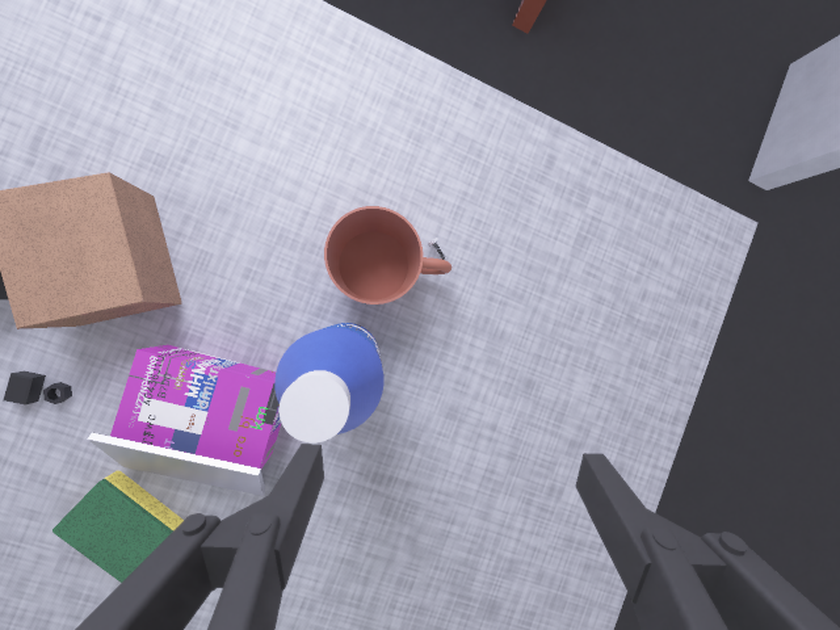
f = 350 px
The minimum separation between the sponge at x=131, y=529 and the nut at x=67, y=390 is 8 cm.
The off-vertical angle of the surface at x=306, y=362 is 26°.
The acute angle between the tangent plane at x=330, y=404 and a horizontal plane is 0°.
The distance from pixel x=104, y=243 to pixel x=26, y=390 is 16 cm.
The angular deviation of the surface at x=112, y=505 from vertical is 90°.
